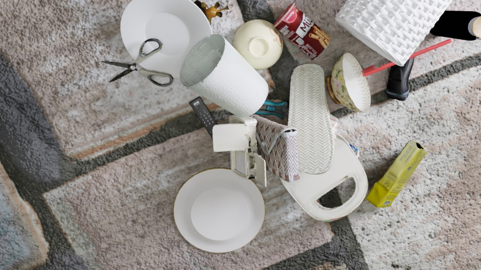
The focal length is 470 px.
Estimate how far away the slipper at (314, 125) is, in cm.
107.8
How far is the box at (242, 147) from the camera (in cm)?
104.5
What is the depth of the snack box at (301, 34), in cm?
106.6
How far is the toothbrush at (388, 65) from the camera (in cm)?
108.5
